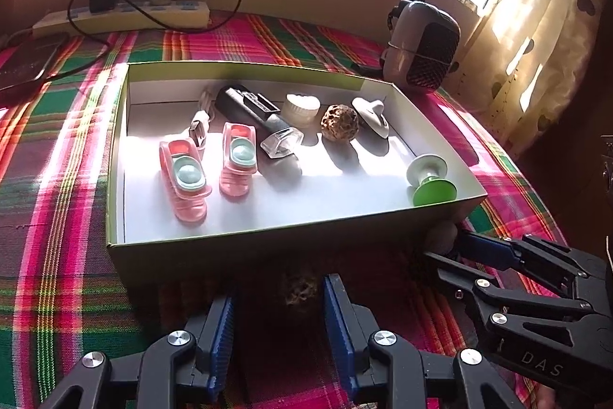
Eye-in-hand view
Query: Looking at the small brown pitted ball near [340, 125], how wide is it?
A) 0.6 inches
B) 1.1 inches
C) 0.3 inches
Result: B
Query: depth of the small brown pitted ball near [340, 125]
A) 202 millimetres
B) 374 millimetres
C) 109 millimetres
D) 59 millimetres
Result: A
